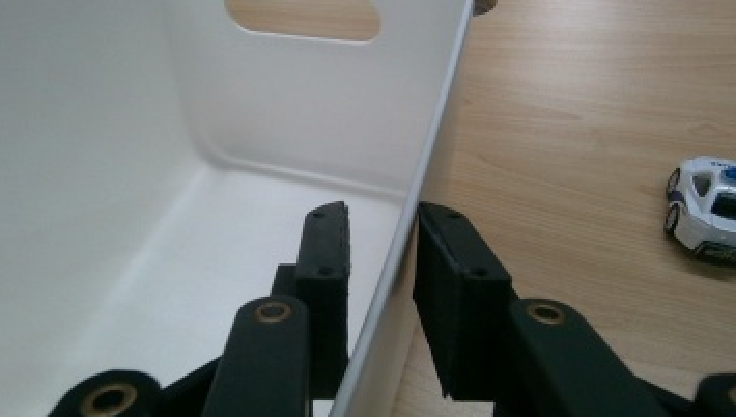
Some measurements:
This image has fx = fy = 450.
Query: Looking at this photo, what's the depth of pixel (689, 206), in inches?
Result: Roughly 9.0 inches.
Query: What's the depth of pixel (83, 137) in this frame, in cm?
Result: Roughly 21.5 centimeters.
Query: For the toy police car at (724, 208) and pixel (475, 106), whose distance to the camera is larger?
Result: Pixel (475, 106).
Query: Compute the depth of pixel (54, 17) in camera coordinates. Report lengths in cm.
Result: Roughly 19.3 centimeters.
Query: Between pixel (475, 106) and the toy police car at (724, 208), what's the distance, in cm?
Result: Roughly 15.3 centimeters.
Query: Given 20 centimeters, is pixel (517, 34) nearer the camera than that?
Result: No.
